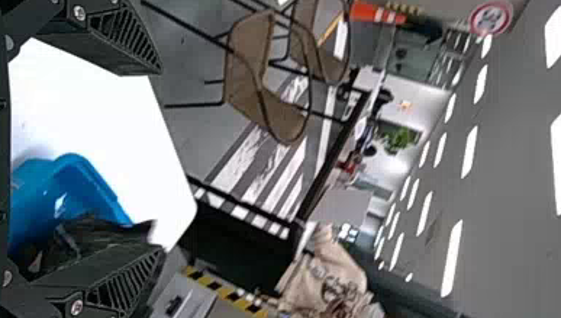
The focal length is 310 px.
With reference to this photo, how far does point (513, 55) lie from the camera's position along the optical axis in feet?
18.89

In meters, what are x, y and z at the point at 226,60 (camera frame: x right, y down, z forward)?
(-0.233, -0.427, 1.353)

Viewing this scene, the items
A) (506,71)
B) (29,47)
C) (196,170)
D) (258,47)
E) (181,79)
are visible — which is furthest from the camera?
(506,71)

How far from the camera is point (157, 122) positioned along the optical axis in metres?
0.59

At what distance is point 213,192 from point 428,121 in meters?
9.07

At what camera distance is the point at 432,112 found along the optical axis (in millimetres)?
9106

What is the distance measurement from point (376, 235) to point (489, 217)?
5775 mm

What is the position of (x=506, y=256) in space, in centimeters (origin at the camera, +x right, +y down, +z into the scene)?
(240.5, 103.7, 335.3)

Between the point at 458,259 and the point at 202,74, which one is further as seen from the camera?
the point at 458,259

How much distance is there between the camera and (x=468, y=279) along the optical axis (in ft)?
13.18

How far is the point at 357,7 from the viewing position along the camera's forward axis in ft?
14.37

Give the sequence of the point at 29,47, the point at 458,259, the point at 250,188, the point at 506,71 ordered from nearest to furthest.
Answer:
the point at 29,47 → the point at 250,188 → the point at 458,259 → the point at 506,71

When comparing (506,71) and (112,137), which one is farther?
(506,71)

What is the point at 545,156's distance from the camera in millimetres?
3362

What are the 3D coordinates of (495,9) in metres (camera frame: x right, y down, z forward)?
(2.621, -1.829, 3.858)

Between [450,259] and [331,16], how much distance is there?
3875 mm

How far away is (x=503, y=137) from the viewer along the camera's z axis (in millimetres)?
4711

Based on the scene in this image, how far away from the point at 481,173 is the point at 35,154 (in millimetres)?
5801

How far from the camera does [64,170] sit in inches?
15.65

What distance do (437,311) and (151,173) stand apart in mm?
1727

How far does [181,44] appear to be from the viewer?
1.70 metres

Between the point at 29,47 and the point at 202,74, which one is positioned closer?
the point at 29,47

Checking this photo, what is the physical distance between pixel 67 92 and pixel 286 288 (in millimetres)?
1557
